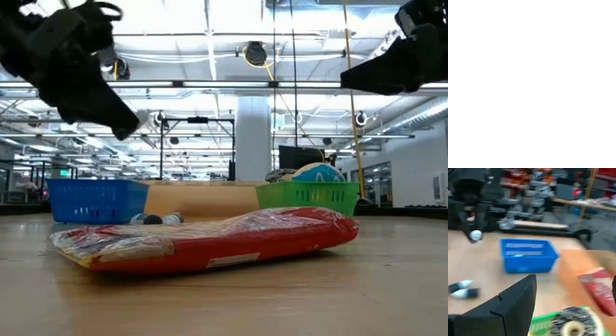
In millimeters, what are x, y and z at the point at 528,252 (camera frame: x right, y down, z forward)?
(-8, 2, 538)

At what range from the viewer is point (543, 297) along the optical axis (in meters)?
0.39

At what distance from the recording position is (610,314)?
0.33 meters

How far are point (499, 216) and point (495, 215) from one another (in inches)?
0.45

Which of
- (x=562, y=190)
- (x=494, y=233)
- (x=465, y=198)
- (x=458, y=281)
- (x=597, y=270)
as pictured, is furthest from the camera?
(x=562, y=190)

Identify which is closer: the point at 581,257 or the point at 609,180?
the point at 581,257

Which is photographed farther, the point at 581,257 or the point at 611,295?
the point at 581,257

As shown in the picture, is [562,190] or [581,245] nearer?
[581,245]

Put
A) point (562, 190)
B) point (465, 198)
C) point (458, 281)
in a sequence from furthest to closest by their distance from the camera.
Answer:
point (562, 190) → point (458, 281) → point (465, 198)

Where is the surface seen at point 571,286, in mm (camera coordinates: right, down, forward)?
(94, 83, 388)

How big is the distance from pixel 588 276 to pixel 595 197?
285.8 centimetres

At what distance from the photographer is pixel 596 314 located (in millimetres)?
277

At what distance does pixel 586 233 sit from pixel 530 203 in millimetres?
1603

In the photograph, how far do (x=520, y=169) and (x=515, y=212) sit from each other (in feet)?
1.69

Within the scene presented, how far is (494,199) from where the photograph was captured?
397 mm

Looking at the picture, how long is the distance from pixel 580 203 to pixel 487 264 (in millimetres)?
1969

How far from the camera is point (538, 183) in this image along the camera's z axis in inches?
82.99

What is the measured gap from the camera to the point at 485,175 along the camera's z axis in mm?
360

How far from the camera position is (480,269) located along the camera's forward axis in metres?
0.46

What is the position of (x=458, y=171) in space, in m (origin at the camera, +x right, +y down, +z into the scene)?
(-0.138, -0.154, 0.341)

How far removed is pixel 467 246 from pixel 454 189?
23.6 centimetres

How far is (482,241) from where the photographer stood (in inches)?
23.94

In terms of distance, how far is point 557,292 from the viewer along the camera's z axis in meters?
0.40
